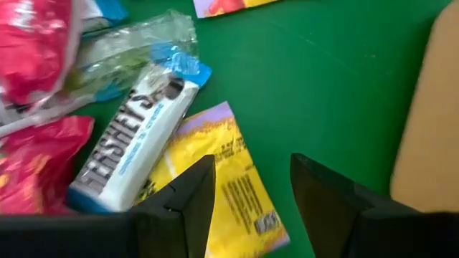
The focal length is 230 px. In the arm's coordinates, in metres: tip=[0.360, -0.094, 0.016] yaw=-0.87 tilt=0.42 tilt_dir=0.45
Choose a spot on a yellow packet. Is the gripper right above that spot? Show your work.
Yellow packet: at (233, 193)
Spot straight below the gripper: (246, 165)
Gap right in the image: about -0.007 m
Gap up in the image: about -0.015 m
Image right, in the arm's axes = (cos(yaw), sin(yaw)) = (cos(-0.87), sin(-0.87)) = (0.645, -0.764)
Image up, in the arm's axes = (-sin(yaw), cos(yaw)) = (0.764, 0.645)
Move = gap right * image right + gap up * image up = -0.007 * (0.645, -0.764) + (-0.015) * (0.764, 0.645) = (-0.016, -0.004) m
Goal = tip + move = (0.360, -0.094) + (-0.016, -0.004) = (0.344, -0.098) m
Length of the move = sqrt((-0.016)^2 + (-0.004)^2) = 0.016 m
Lined up (within 0.02 m)? 0.016 < 0.02, so yes
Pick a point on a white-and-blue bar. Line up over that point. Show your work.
White-and-blue bar: at (133, 155)
Spot straight below the gripper: (246, 165)
Gap right in the image: about -0.055 m
Gap up in the image: about 0.006 m
Image right, in the arm's axes = (cos(yaw), sin(yaw)) = (cos(-0.87), sin(-0.87)) = (0.645, -0.764)
Image up, in the arm's axes = (-sin(yaw), cos(yaw)) = (0.764, 0.645)
Move = gap right * image right + gap up * image up = -0.055 * (0.645, -0.764) + 0.006 * (0.764, 0.645) = (-0.031, 0.046) m
Goal = tip + move = (0.360, -0.094) + (-0.031, 0.046) = (0.329, -0.048) m
Length of the move = sqrt((-0.031)^2 + 0.046^2) = 0.055 m
Lined up to begin with (within 0.02 m)? 0.055 >= 0.02, so no
